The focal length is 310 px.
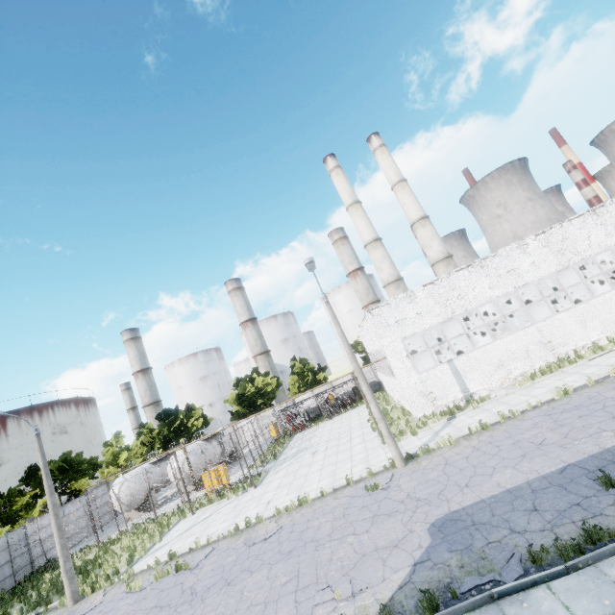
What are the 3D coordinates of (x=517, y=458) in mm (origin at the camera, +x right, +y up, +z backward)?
(7324, -5279, -10727)

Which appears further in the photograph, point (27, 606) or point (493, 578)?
point (27, 606)

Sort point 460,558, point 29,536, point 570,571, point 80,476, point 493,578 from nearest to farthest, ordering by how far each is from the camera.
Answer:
point 570,571, point 493,578, point 460,558, point 29,536, point 80,476

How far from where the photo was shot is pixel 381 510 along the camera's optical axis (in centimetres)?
1125

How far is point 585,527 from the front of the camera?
6.86 m

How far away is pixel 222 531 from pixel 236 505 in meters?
3.28

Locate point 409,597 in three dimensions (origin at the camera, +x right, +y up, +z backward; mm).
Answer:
(2352, -6658, -7066)

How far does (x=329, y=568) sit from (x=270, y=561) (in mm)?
2992

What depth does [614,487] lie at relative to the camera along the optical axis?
7.56 meters

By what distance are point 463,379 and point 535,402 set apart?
202 inches

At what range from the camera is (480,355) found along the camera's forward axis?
19.7 m

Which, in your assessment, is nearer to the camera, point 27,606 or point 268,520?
point 268,520

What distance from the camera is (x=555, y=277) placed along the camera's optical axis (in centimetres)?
1989

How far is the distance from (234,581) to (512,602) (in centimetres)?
910

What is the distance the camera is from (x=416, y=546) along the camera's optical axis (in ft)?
28.3

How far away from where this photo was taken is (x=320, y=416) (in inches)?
1542

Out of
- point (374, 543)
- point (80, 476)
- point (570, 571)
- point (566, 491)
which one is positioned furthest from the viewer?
point (80, 476)

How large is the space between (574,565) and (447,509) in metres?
3.95

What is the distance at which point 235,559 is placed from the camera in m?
12.4

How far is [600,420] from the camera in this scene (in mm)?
10836

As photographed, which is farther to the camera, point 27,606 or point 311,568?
point 27,606

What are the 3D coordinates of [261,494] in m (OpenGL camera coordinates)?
(-2.86, -11.73, -19.30)

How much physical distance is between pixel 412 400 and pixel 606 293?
13836mm
